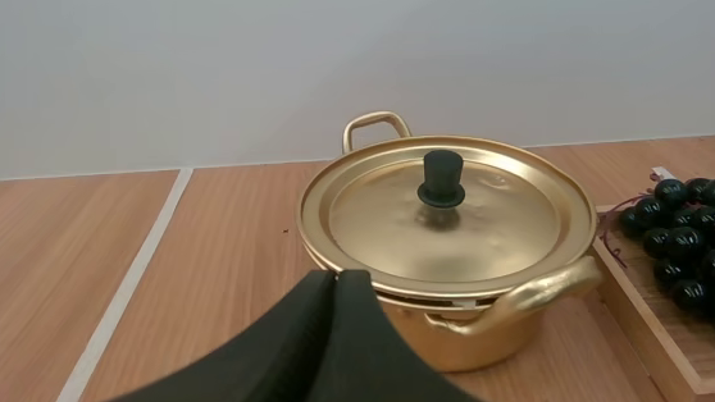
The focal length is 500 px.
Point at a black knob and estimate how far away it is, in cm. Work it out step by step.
Location: (441, 191)
Endpoints: (441, 150), (441, 208)
Apparent span = 208 − 150 = 58 px
Physical span ≈ 3.3 cm
Distance = focal length × physical span ÷ apparent span = 500 × 3.3 ÷ 58 = 28.4 cm
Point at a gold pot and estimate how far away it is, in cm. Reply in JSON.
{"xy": [467, 257], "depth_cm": 24.9}
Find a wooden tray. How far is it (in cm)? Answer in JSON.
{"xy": [709, 387], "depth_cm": 23.7}
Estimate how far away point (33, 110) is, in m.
0.457
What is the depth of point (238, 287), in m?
0.344
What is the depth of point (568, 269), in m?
0.209
